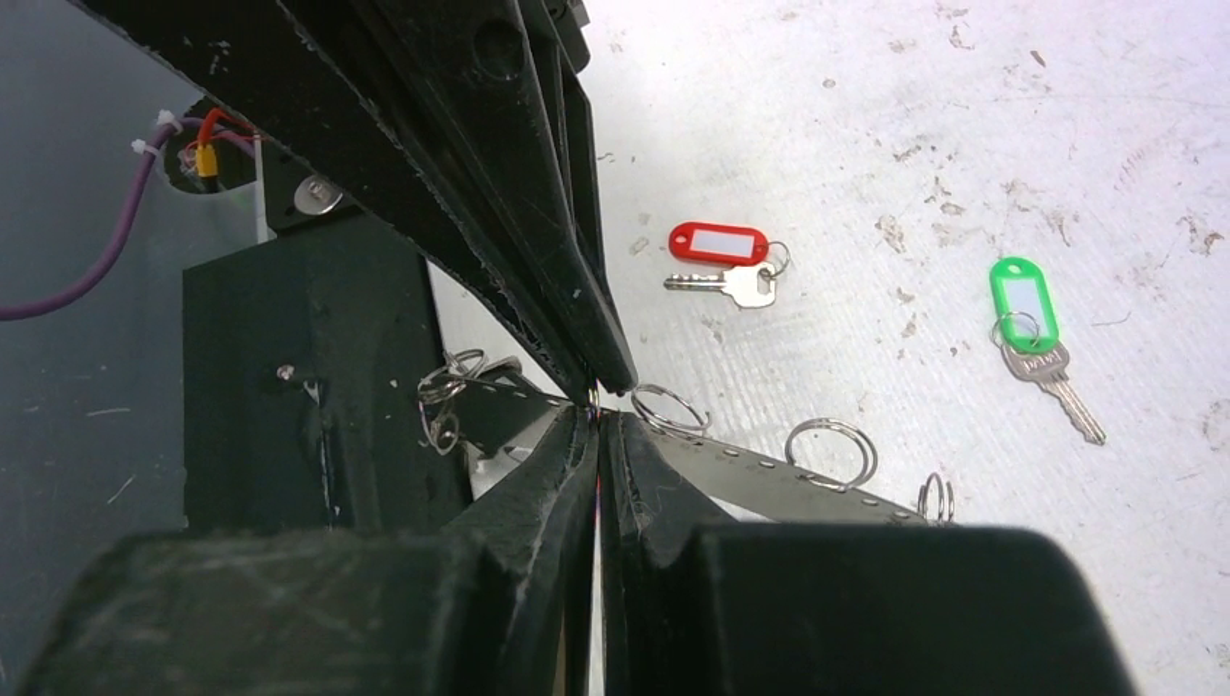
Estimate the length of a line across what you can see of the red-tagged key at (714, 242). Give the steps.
Actual size ≈ 4.8 cm
Edges: (671, 238), (767, 249)
Size in pixels = √((767 − 671)² + (249 − 238)²) = 97 px
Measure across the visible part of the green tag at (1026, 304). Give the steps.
Actual size ≈ 2.5 cm
Edges: (996, 312), (1050, 299)
Size in pixels = √((1050 − 996)² + (312 − 299)²) = 56 px
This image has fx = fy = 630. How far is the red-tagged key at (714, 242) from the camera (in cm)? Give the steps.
Distance from the camera = focal length × actual size / size in pixels = 630 × 4.8 / 97 = 31.2 cm
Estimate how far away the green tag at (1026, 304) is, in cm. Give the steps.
Distance from the camera = focal length × actual size / size in pixels = 630 × 2.5 / 56 = 28.1 cm
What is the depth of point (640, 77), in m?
0.368
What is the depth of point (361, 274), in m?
0.336
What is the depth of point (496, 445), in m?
0.286
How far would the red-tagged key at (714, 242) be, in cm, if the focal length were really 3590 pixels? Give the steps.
Distance from the camera = focal length × actual size / size in pixels = 3590 × 4.8 / 97 = 177.6 cm
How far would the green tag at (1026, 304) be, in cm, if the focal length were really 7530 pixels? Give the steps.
Distance from the camera = focal length × actual size / size in pixels = 7530 × 2.5 / 56 = 336.2 cm
